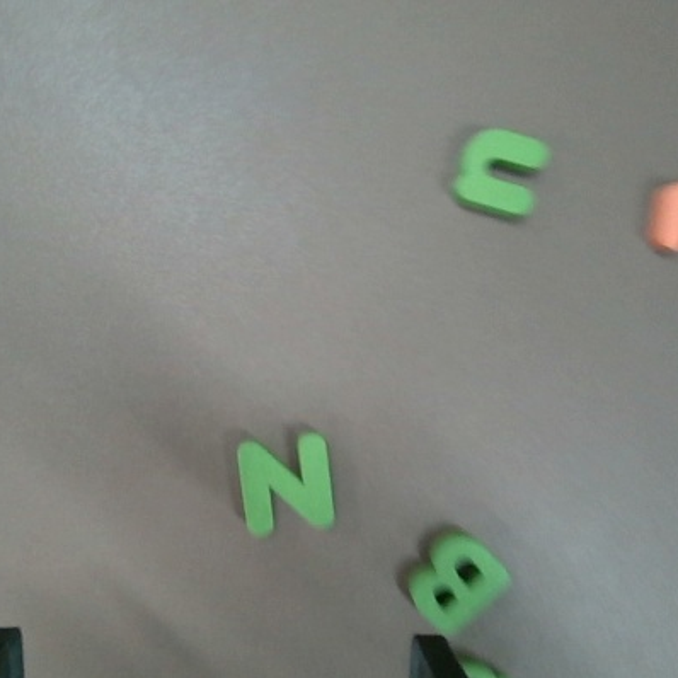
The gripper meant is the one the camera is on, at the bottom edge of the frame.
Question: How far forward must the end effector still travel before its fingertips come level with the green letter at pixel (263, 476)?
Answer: 5.9 cm in the pointing direction.

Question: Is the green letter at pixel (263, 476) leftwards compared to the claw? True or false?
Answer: False

